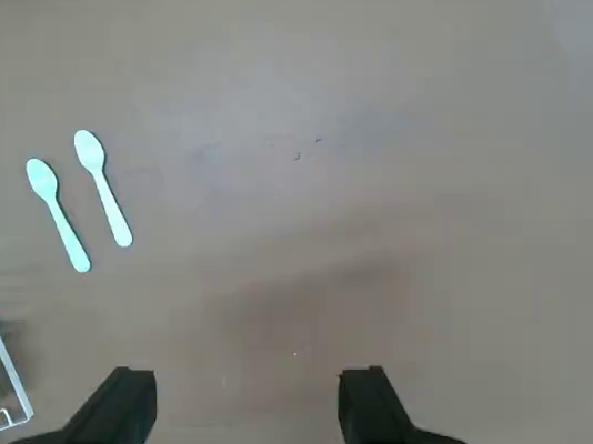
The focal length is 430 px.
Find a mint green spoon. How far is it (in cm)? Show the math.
Position in the image: (41, 175)
Edge pixels: (32, 159), (88, 270)
Apparent span = sqrt((88 - 32)^2 + (270 - 159)^2) = 124 px
Real span: about 16.0 cm
Distance from the camera = focal length * real span / apparent span = 430 * 16.0 / 124 = 55.5 cm
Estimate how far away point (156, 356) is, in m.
0.601
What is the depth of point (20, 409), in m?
0.608
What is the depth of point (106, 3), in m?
0.527
